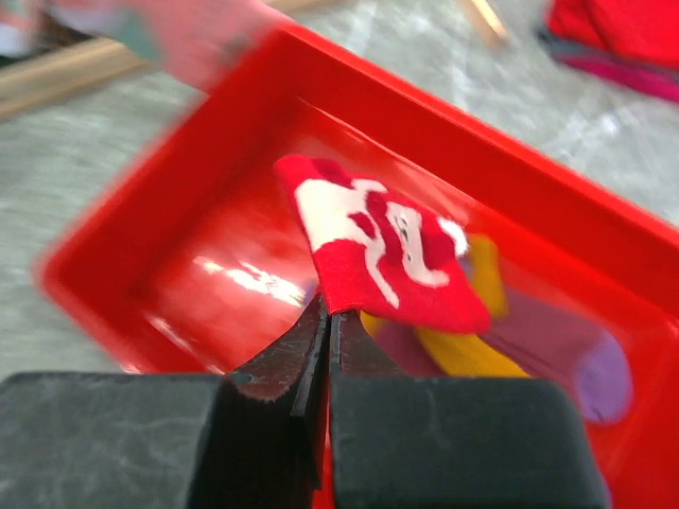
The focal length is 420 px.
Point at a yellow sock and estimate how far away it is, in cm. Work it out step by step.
Position in the image: (486, 283)
Edges: (478, 234), (492, 317)
Apparent span = √((492 - 478)² + (317 - 234)²) = 84 px
Actual span ≈ 6.8 cm
Distance from the camera = focal length × actual span / apparent span = 420 × 6.8 / 84 = 34.0 cm
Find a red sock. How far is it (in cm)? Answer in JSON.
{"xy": [414, 264], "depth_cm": 17.6}
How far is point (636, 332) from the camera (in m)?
0.330
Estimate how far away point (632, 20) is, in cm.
37.0
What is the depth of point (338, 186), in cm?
15.4
